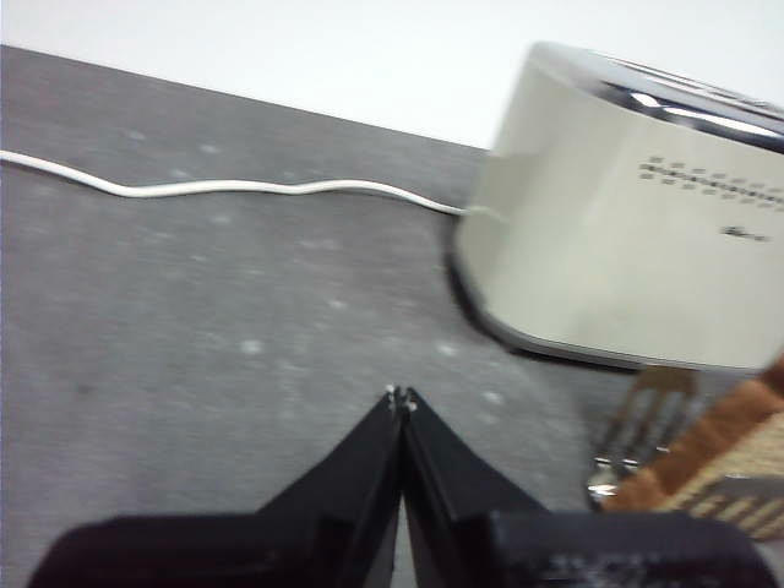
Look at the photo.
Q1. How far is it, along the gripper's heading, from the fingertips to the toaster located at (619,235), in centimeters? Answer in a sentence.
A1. The forward distance from the fingertips along the gripper's pointing direction to the toaster located at (619,235) is 19.8cm.

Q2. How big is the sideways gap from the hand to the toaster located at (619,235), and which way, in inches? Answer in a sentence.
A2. The left/right displacement of the toaster located at (619,235) relative to the tool tip is 4.9in right.

